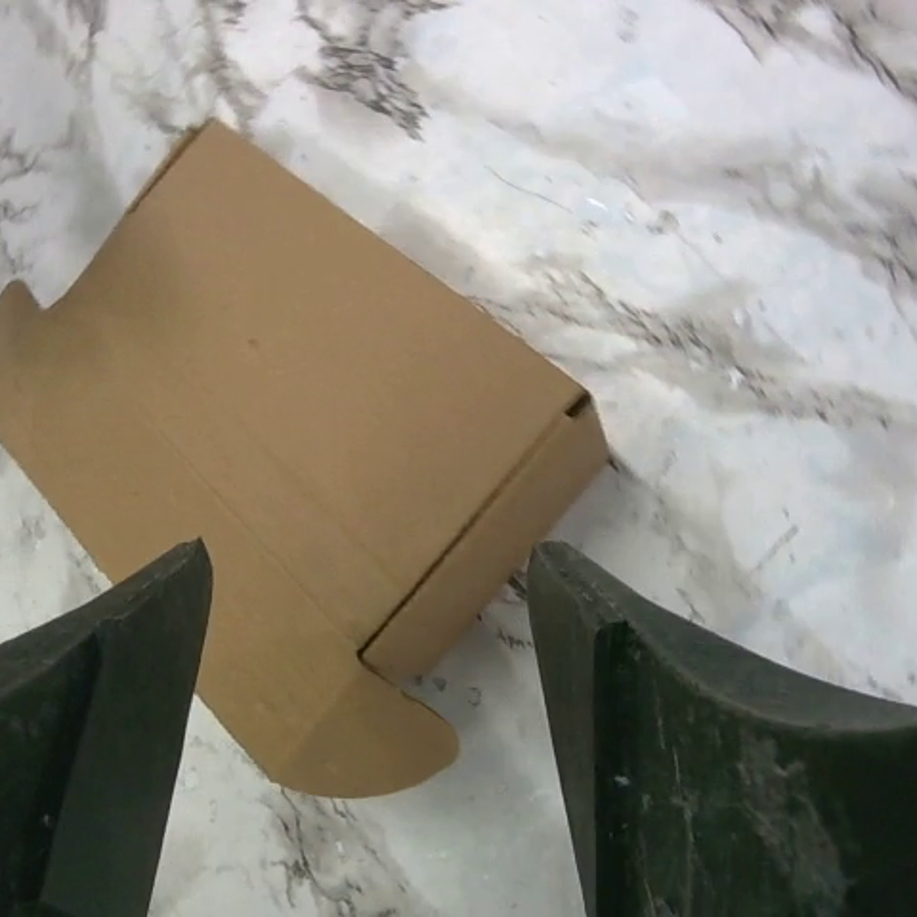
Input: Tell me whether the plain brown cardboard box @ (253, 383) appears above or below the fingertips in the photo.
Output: In the photo, the plain brown cardboard box @ (253, 383) is above the fingertips.
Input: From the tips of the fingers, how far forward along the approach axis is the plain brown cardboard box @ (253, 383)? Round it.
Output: Looks like 0.09 metres.
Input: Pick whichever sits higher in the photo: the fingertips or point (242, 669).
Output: In the photo, the fingertips appear higher than point (242, 669).
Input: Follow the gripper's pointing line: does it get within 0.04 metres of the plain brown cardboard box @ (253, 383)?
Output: no
